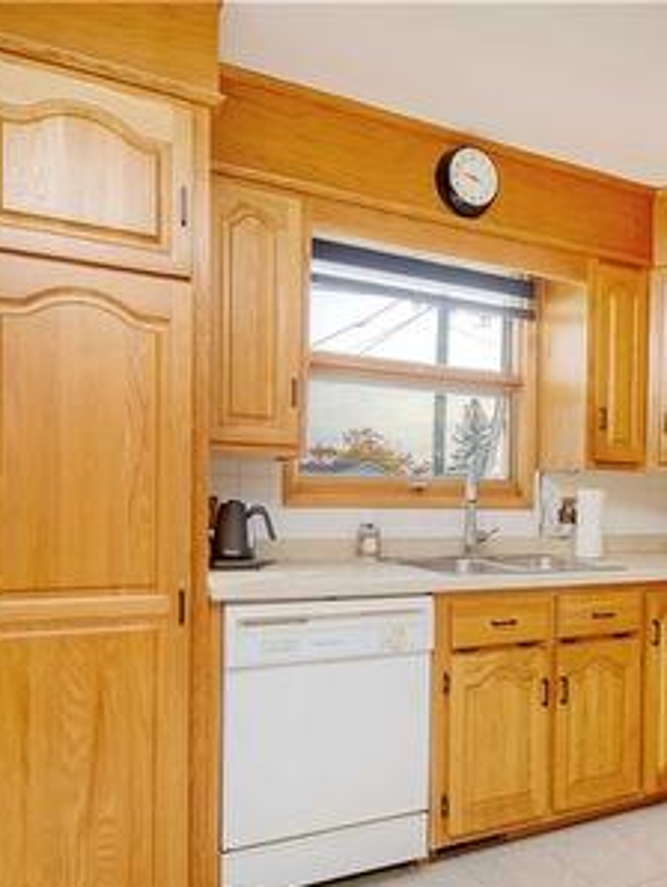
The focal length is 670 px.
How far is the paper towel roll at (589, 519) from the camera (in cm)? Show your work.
Edge pixels: (590, 488), (588, 559)
Real size: about 30.1 cm
Apparent size = sqrt((590 - 588)^2 + (559 - 488)^2) = 71 px
Distance = focal length * real size / apparent size = 670 * 30.1 / 71 = 284.0 cm
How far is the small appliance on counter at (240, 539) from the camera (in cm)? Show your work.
Edge pixels: (240, 500), (240, 567)
Real size: about 22.2 cm
Apparent size = 567 - 500 = 67 px
Distance = focal length * real size / apparent size = 670 * 22.2 / 67 = 222.0 cm
